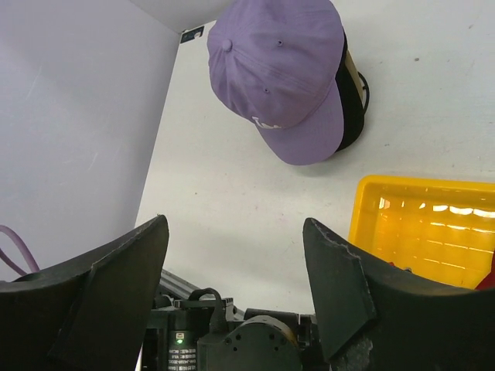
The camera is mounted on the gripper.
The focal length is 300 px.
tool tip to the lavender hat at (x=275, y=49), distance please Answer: 28.0 centimetres
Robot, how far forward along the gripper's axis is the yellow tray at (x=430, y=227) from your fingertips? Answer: 14.1 centimetres
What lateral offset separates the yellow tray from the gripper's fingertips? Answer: right: 25.7 centimetres
